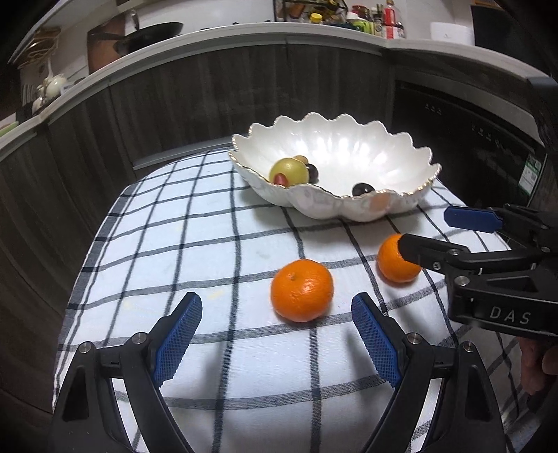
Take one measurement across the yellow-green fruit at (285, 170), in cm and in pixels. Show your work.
True size ~ 4.5 cm
Edges: (272, 167), (309, 176)
Size in the image = sqrt((309 - 272)**2 + (176 - 167)**2) = 38 px
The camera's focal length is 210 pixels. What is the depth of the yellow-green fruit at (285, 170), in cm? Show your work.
Distance = focal length * true size / size in the image = 210 * 4.5 / 38 = 24.9 cm
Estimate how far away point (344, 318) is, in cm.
15.1
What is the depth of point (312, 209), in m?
0.191
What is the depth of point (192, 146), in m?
0.642
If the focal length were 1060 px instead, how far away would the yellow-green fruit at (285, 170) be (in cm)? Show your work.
Distance = focal length * true size / size in the image = 1060 * 4.5 / 38 = 125.5 cm
